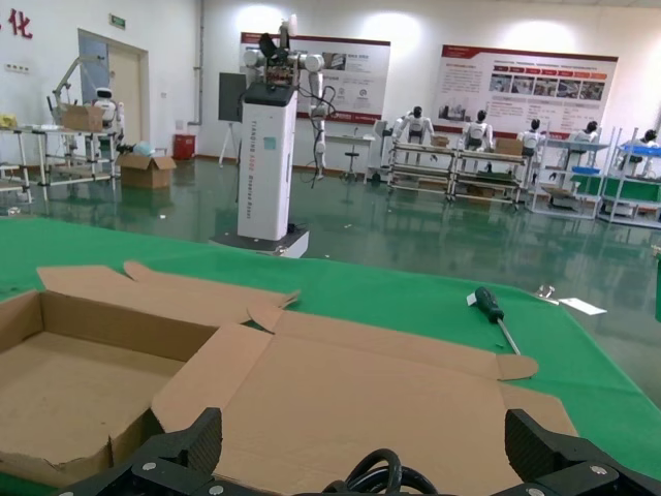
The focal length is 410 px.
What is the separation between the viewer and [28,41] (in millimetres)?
4594

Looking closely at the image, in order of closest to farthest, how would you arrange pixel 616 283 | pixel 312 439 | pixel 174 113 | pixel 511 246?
pixel 312 439 → pixel 616 283 → pixel 511 246 → pixel 174 113

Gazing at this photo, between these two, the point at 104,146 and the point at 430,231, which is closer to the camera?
the point at 430,231

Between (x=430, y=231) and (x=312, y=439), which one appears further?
(x=430, y=231)

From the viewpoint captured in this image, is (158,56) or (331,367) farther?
(158,56)

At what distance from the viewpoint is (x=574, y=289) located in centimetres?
315.4

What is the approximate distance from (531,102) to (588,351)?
6545 millimetres

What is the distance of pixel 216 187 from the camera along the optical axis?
5547 millimetres

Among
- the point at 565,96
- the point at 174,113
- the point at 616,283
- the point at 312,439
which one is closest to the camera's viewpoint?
the point at 312,439

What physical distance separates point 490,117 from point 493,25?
4.300 ft

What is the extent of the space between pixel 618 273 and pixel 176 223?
13.474 ft

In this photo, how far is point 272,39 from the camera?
253.5 centimetres

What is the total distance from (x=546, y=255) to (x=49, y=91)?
5.977 metres

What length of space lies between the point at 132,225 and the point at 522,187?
5.011 m

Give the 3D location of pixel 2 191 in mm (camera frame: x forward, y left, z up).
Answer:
(4154, 3430, 610)

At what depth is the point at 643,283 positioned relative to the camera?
345.5 cm

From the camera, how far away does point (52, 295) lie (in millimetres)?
471

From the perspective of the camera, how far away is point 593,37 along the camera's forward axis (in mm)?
5747

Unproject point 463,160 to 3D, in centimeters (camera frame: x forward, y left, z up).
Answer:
(600.5, -193.9, 133.4)

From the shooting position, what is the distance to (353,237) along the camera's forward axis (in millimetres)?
3888

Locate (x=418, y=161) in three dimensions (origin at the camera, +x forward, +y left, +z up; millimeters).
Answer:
(6164, -1309, 1351)

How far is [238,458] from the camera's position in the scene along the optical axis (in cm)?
27.9

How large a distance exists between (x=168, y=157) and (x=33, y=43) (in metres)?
1.885
